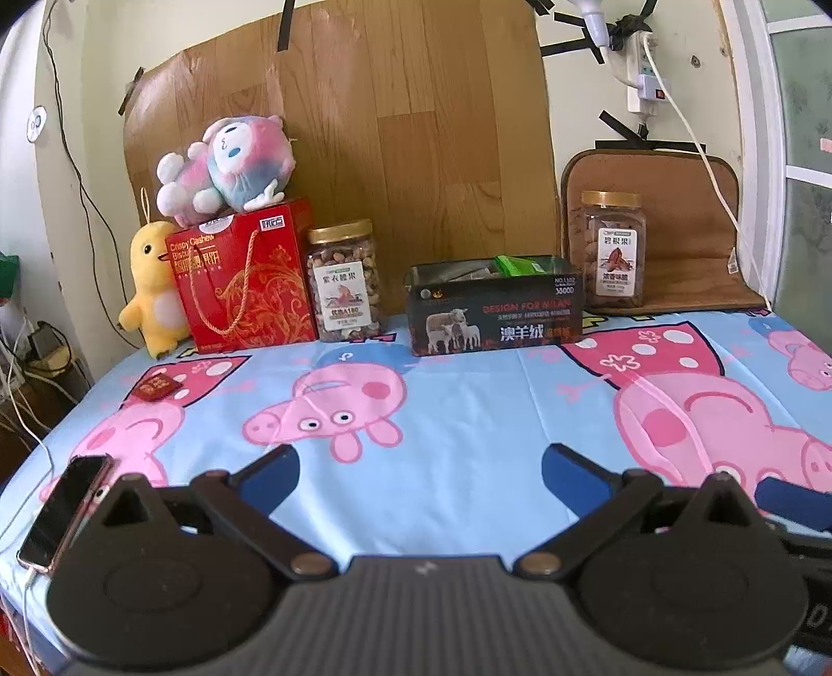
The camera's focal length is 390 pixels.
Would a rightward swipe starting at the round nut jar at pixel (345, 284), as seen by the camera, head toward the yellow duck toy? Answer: no
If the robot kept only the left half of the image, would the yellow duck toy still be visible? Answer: yes
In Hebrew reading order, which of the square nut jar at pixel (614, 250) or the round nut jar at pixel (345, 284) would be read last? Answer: the round nut jar
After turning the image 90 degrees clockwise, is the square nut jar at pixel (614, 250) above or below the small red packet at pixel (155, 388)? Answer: below
